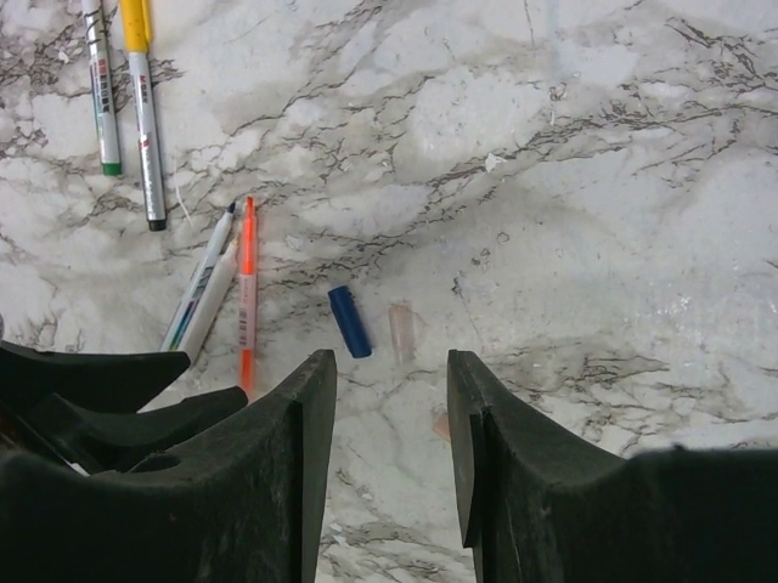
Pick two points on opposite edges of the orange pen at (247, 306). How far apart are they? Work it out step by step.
Actual size ≈ 12.8 cm
Edge pixels: (247, 197), (247, 396)
Size in pixels = 396 - 197 = 199 px
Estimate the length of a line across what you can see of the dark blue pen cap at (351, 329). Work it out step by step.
Actual size ≈ 4.2 cm
Edge pixels: (335, 288), (363, 356)
Size in pixels = √((363 - 335)² + (356 - 288)²) = 74 px
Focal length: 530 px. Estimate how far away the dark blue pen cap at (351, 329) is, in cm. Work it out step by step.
Depth = focal length × actual size / size in pixels = 530 × 4.2 / 74 = 30.1 cm
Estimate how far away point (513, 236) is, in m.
0.262
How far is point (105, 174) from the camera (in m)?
0.328
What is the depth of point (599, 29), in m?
0.228
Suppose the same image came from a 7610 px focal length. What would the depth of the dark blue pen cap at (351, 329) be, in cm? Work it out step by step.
Depth = focal length × actual size / size in pixels = 7610 × 4.2 / 74 = 431.9 cm
